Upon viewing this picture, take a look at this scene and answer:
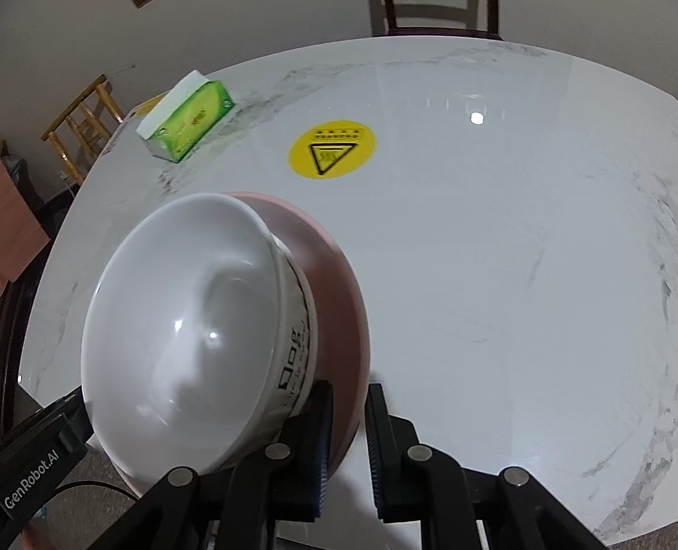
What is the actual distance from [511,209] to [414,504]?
0.27 metres

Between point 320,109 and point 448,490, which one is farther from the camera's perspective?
point 320,109

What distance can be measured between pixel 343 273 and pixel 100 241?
46.8 cm

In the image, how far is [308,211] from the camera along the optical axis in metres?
0.30

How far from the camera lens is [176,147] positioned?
0.39 metres

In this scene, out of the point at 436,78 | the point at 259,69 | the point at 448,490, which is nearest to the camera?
the point at 448,490

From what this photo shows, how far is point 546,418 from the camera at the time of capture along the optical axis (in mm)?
178

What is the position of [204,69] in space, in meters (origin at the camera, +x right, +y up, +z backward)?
(-0.535, 0.839, -0.993)

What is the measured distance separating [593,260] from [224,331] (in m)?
0.30

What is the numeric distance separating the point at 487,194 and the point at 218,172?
12.29 inches

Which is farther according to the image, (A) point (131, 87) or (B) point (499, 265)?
(A) point (131, 87)

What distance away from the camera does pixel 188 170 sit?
39.1cm

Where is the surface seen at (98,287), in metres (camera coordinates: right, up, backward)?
(-0.118, -0.003, -0.123)

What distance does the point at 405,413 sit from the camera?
0.21 meters

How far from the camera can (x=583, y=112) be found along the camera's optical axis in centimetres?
29.1

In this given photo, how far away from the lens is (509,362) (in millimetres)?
203

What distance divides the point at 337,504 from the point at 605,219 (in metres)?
0.35

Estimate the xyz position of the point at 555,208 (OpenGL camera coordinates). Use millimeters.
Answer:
(204, 68, -245)

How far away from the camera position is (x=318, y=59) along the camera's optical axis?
17.81 inches

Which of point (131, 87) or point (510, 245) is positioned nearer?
point (510, 245)

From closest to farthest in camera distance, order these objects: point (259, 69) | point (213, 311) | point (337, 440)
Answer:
point (337, 440)
point (213, 311)
point (259, 69)

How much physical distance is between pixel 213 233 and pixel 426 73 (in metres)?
0.40

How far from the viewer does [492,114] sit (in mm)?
312
